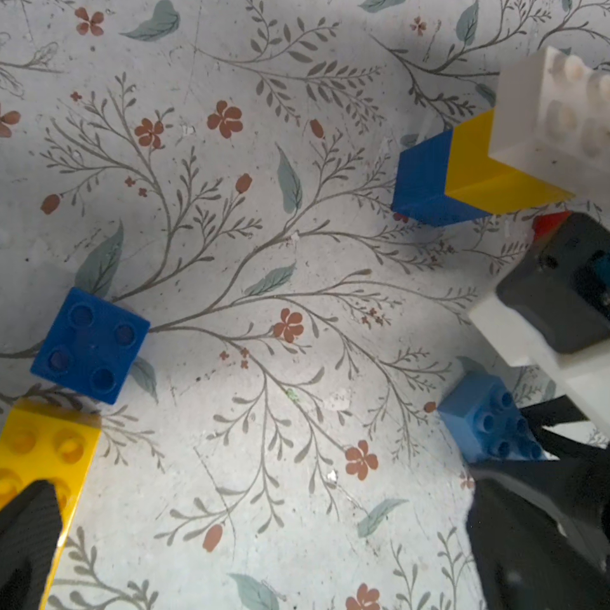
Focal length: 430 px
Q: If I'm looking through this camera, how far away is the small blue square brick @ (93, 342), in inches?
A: around 6.2 inches
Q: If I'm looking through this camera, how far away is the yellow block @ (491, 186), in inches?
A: around 7.1 inches
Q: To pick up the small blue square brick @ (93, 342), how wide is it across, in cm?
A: around 3.1 centimetres
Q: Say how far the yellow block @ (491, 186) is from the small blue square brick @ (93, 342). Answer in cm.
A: around 17.0 centimetres
